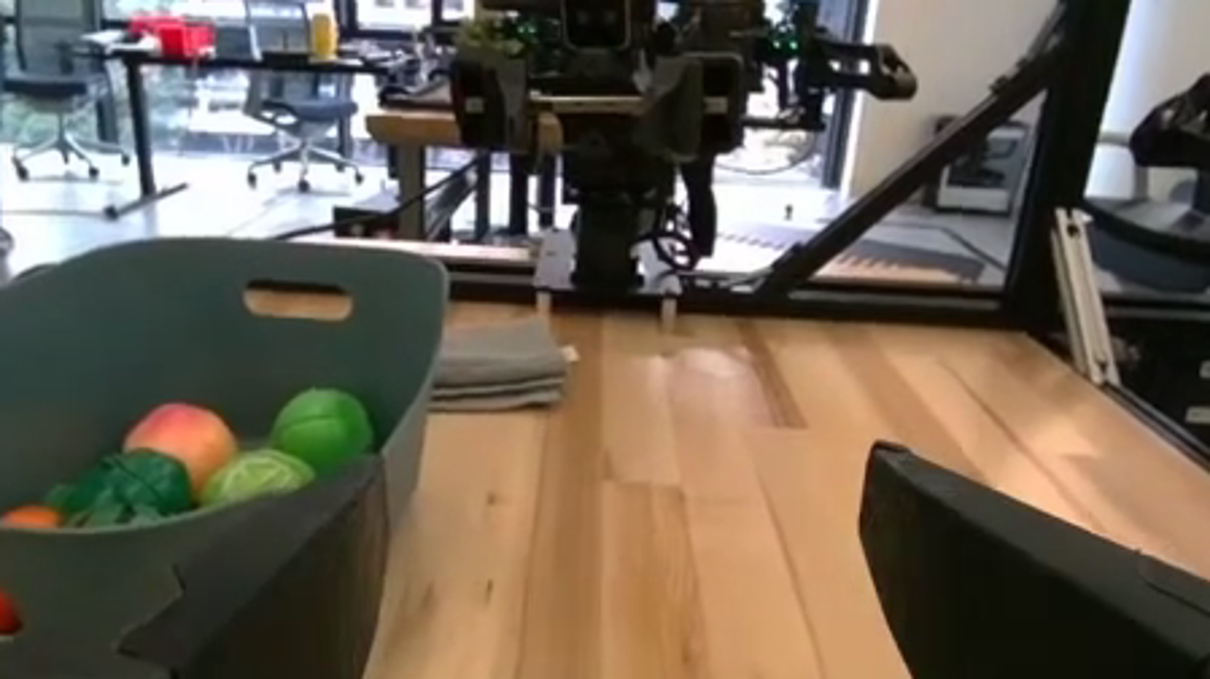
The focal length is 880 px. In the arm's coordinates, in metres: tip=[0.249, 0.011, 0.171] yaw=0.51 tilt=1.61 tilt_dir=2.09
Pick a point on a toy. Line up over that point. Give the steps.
Toy: pixel (181, 432)
Where the gripper would land: below the image
Error right in the image ~ -0.176 m
Error up in the image ~ 0.278 m
Image right, in the arm's axes = (cos(yaw), sin(yaw)) = (cos(0.51), sin(0.51)) = (0.873, 0.488)
Image up, in the arm's axes = (-sin(yaw), cos(yaw)) = (-0.488, 0.873)
Move = error right * image right + error up * image up = -0.176 * (0.873, 0.488) + 0.278 * (-0.488, 0.873) = (-0.289, 0.157) m
New position = tip + move = (0.249, 0.011) + (-0.289, 0.157) = (-0.040, 0.168) m
Length of the move = sqrt((-0.289)**2 + 0.157**2) = 0.329 m
Already lined up (within 0.02 m)? 0.329 >= 0.02, so no
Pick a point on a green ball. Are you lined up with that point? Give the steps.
Green ball: pixel (324, 432)
Where the gripper would land: below the image
Error right in the image ~ -0.116 m
Error up in the image ~ 0.309 m
Image right, in the arm's axes = (cos(yaw), sin(yaw)) = (cos(0.51), sin(0.51)) = (0.873, 0.488)
Image up, in the arm's axes = (-sin(yaw), cos(yaw)) = (-0.488, 0.873)
Move = error right * image right + error up * image up = -0.116 * (0.873, 0.488) + 0.309 * (-0.488, 0.873) = (-0.252, 0.213) m
New position = tip + move = (0.249, 0.011) + (-0.252, 0.213) = (-0.003, 0.224) m
Length of the move = sqrt((-0.252)**2 + 0.213**2) = 0.330 m
Lined up (within 0.02 m)? 0.330 >= 0.02, so no
